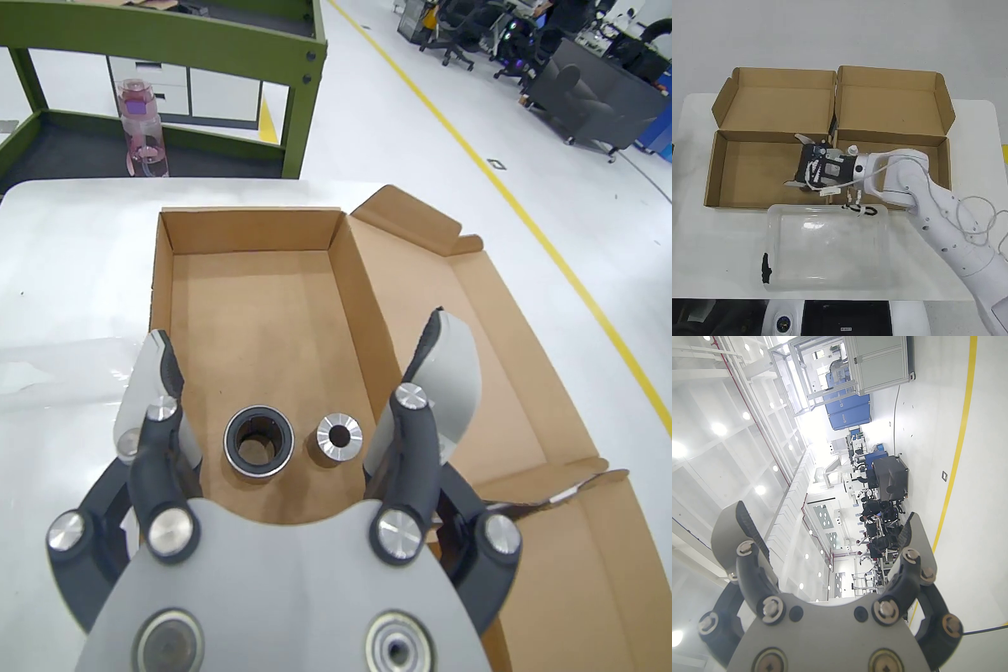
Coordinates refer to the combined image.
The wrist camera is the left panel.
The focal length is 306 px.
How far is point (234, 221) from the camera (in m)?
0.356
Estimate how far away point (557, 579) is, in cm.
23.0
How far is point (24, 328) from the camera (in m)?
0.314
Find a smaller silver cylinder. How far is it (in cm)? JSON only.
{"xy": [337, 436], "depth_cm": 25.9}
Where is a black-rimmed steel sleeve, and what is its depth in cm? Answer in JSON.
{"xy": [259, 440], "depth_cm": 27.5}
